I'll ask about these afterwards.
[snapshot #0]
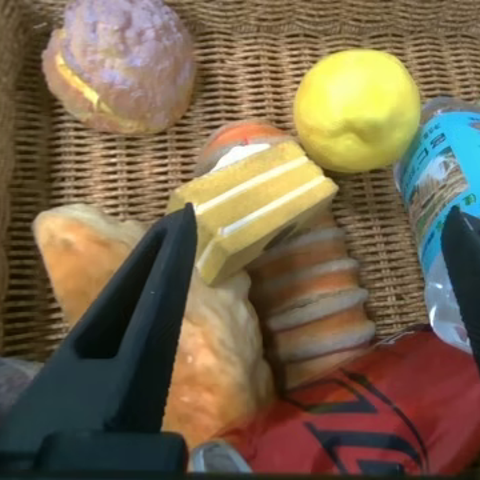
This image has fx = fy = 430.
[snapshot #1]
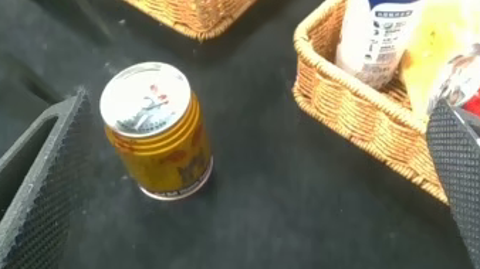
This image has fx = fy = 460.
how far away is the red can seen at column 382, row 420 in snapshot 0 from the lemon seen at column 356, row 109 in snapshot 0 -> 13.6 cm
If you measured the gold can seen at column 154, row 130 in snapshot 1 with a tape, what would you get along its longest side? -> 10.6 cm
